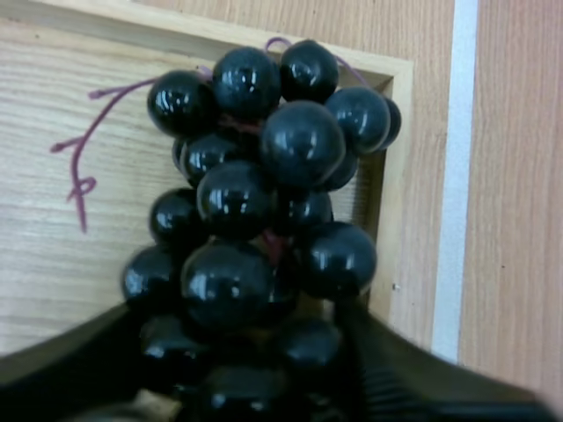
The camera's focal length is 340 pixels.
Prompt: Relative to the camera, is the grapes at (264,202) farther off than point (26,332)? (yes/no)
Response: no

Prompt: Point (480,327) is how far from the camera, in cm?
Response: 14.7

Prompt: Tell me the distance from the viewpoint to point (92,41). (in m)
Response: 0.138

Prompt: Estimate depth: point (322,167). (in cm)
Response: 8.2

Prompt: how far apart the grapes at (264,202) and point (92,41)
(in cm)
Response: 11.3

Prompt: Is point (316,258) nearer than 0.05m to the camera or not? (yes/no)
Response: no

